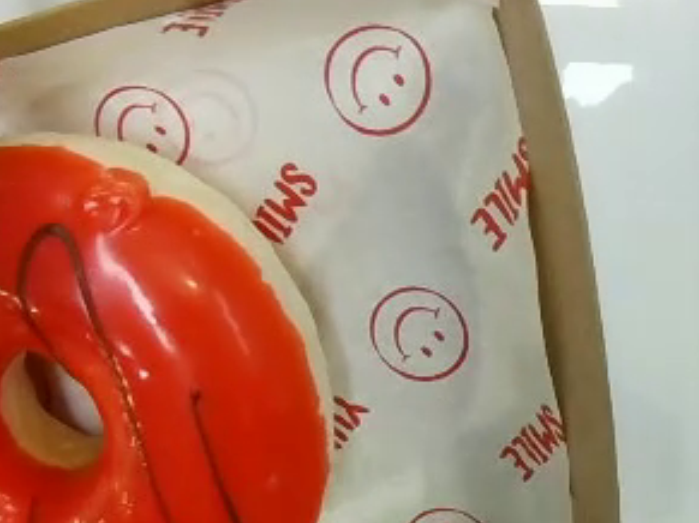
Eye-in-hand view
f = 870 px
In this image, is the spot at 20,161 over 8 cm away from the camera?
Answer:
Yep
